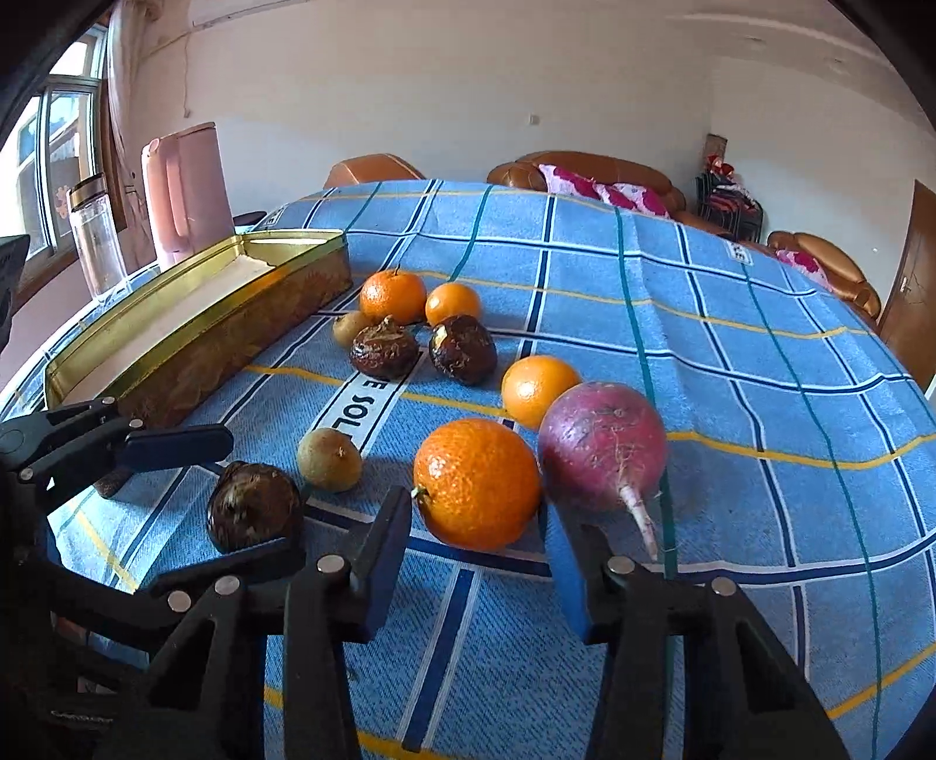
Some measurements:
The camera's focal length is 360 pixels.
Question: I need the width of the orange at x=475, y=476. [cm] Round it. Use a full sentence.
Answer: The orange at x=475, y=476 measures 4 centimetres across.

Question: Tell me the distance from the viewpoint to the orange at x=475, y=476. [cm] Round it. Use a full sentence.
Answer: Seen from the camera, the orange at x=475, y=476 lies at a depth of 10 centimetres.

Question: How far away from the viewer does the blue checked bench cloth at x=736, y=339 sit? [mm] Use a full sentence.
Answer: From the lens, the blue checked bench cloth at x=736, y=339 is about 244 millimetres away.

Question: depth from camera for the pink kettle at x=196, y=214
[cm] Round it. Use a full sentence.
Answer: The distance between the lens and the pink kettle at x=196, y=214 is 33 centimetres.

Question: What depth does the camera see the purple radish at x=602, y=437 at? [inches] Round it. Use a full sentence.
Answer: Relative to the camera, the purple radish at x=602, y=437 sits at a depth of 4 inches.

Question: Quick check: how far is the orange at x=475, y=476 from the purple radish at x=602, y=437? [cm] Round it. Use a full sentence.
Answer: The actual distance between the orange at x=475, y=476 and the purple radish at x=602, y=437 is close to 5 centimetres.

